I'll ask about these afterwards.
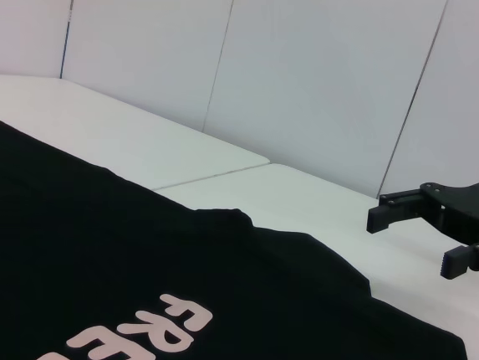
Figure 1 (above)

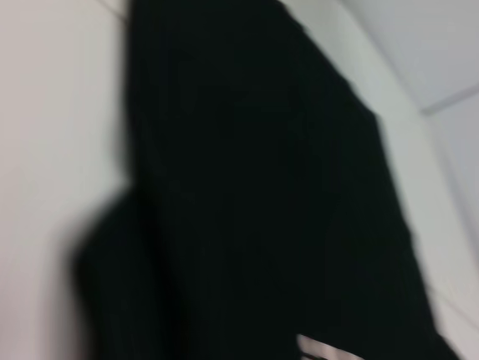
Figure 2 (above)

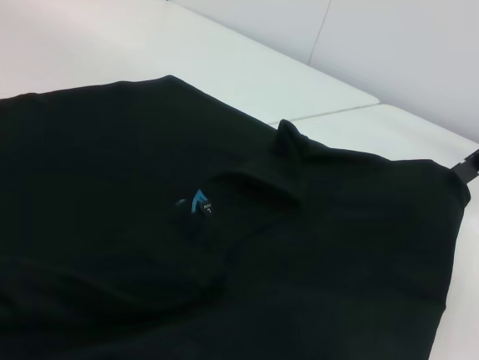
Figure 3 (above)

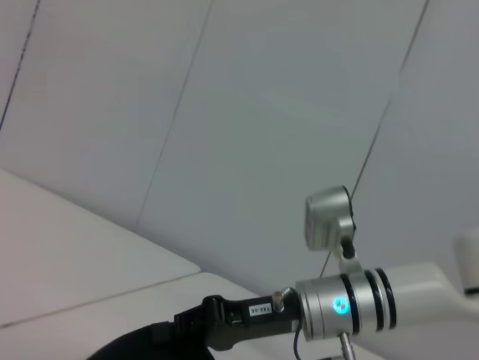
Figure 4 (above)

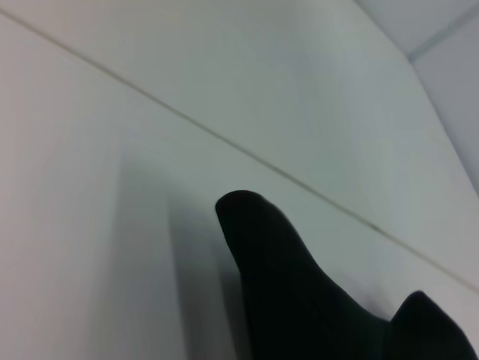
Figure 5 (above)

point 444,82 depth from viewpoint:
0.99 m
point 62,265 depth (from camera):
0.19 m
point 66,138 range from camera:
0.23 m
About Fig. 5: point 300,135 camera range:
0.44 m
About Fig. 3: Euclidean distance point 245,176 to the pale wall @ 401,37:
0.57 m
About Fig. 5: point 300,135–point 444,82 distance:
0.67 m
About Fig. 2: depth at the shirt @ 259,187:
0.42 m
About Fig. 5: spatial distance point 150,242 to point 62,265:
0.05 m
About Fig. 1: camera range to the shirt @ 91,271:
0.41 m
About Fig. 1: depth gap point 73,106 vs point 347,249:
0.32 m
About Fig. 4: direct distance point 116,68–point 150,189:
0.25 m
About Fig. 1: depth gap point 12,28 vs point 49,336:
0.68 m
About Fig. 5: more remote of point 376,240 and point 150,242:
Point 376,240
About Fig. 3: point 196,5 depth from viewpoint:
1.11 m
